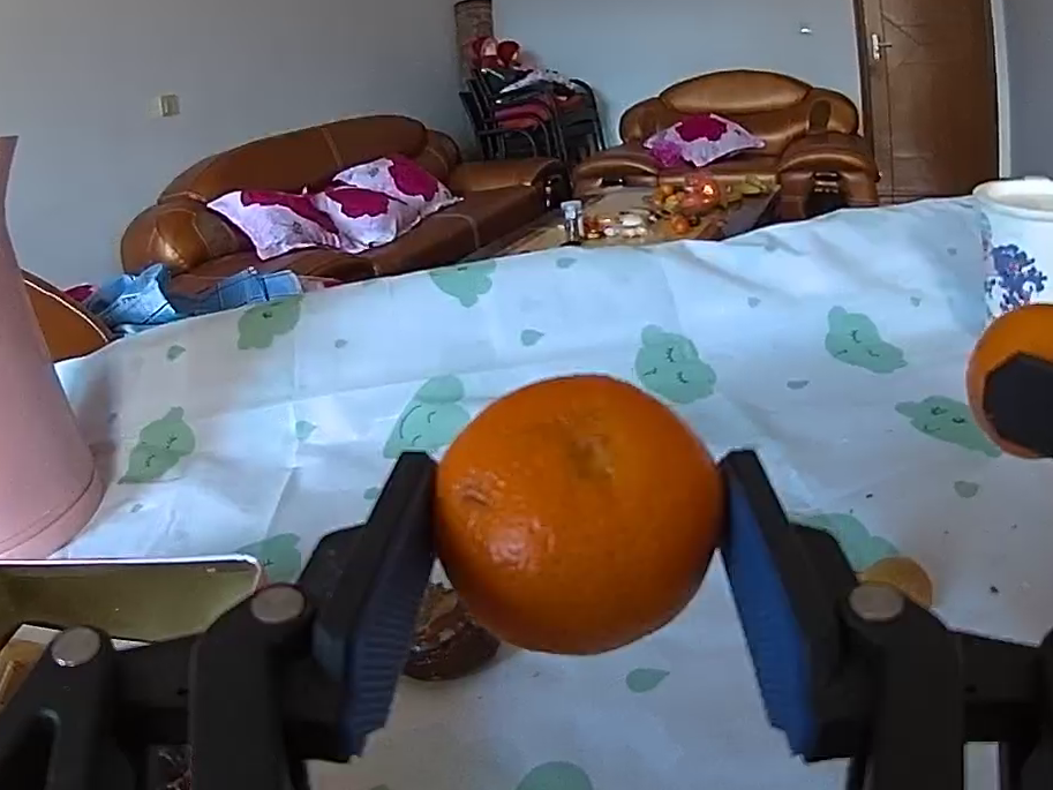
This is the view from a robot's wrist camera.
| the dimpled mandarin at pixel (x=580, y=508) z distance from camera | 10 centimetres |
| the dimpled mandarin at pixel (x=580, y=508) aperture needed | 4 centimetres |
